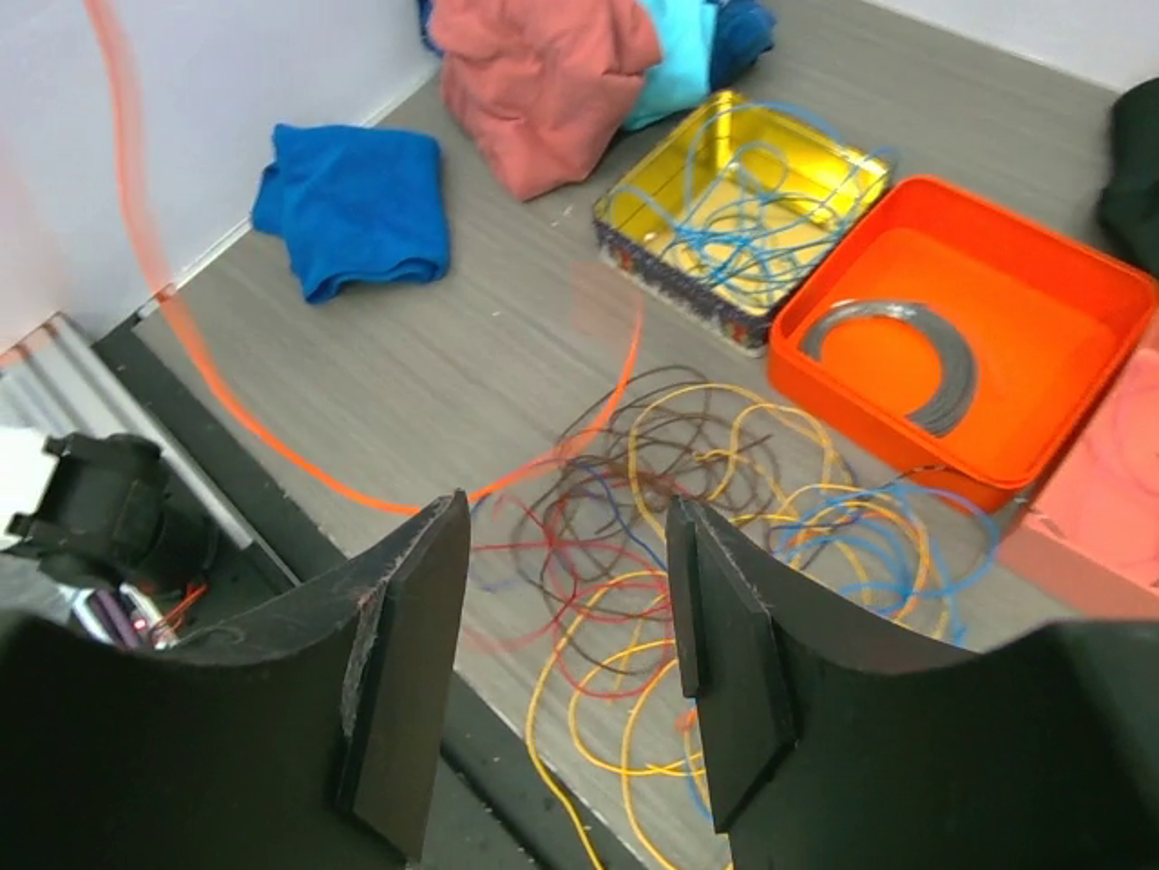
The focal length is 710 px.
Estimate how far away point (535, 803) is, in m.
0.441
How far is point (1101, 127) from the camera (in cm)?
57.4
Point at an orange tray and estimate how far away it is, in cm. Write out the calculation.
Location: (1053, 312)
Opposite edges: (876, 452), (1028, 221)
Apparent span = √((1028 − 876)² + (452 − 221)²) = 277 px
True span ≈ 19.5 cm
Distance = focal length × true span ÷ apparent span = 710 × 19.5 ÷ 277 = 50.0 cm
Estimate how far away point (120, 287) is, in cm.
68.8
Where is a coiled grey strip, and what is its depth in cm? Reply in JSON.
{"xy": [951, 399], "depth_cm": 48.5}
